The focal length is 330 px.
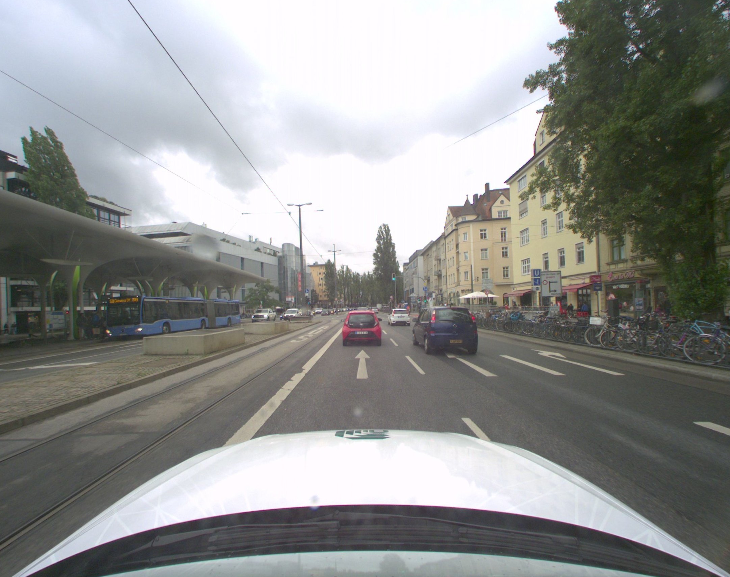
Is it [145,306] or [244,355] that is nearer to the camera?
[244,355]

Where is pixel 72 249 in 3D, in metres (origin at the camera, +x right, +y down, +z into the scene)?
(-19.65, -2.56, 21.69)

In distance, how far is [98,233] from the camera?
708 inches

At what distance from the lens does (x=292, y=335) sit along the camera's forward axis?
20.1m

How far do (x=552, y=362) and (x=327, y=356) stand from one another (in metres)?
6.44

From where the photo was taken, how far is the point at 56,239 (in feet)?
66.1

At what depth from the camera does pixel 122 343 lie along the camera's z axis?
18.8 m

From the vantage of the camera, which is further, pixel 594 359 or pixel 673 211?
pixel 673 211

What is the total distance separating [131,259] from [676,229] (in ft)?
114

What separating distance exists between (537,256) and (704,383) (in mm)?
35306

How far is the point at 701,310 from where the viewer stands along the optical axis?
42.4ft

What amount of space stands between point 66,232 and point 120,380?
18.5 m

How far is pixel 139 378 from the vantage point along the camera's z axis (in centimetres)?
698

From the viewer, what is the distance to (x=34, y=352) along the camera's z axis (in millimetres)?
15992

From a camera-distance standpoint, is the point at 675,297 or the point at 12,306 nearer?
the point at 675,297

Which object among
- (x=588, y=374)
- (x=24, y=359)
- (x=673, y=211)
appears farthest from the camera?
(x=24, y=359)

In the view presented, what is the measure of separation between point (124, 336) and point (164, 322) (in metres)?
2.99

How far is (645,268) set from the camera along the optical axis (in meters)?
22.8

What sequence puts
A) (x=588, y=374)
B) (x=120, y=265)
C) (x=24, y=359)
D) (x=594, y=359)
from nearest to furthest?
(x=588, y=374) → (x=594, y=359) → (x=24, y=359) → (x=120, y=265)

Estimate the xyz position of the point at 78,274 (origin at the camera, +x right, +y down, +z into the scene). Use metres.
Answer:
(-21.63, -1.00, 24.32)

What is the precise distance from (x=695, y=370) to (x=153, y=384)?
11.8m

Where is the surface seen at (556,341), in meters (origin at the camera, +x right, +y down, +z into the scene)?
(7.83, 2.16, 13.56)

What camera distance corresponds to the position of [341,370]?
800 cm
